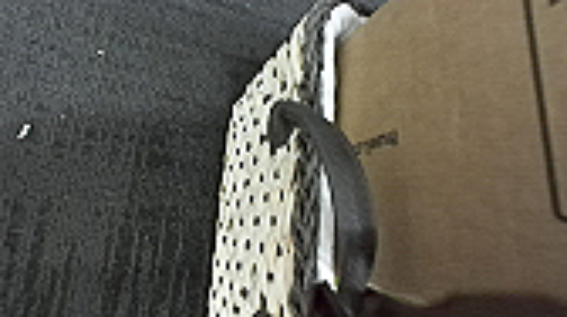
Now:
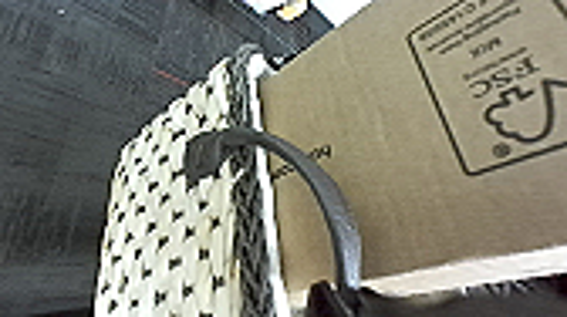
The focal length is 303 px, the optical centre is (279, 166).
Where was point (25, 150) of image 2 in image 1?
[150, 148]
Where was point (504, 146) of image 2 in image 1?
out of view
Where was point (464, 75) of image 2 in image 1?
out of view
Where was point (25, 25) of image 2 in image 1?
[141, 22]
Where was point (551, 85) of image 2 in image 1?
out of view
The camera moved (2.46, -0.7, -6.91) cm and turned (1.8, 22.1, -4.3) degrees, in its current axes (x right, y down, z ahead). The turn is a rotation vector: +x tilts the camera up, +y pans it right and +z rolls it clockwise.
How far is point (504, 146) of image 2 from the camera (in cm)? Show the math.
Same point in image 1: out of view, so can't triangulate
Depth ≈ 11.9 cm
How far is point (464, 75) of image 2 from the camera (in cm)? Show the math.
Same point in image 1: out of view, so can't triangulate
Depth ≈ 13.4 cm
